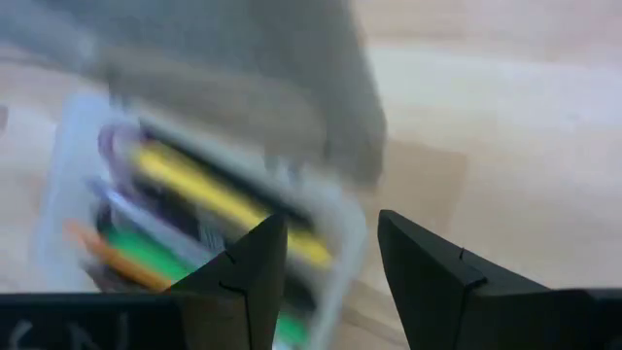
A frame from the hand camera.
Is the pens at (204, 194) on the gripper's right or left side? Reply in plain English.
In this image, the pens at (204, 194) sits on the gripper's left.
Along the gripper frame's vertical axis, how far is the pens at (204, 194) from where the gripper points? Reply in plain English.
The TCP, moving up or down in the end effector's frame to center on the pens at (204, 194), needs to go 2.3 cm down.
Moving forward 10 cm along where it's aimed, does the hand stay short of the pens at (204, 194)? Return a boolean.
False
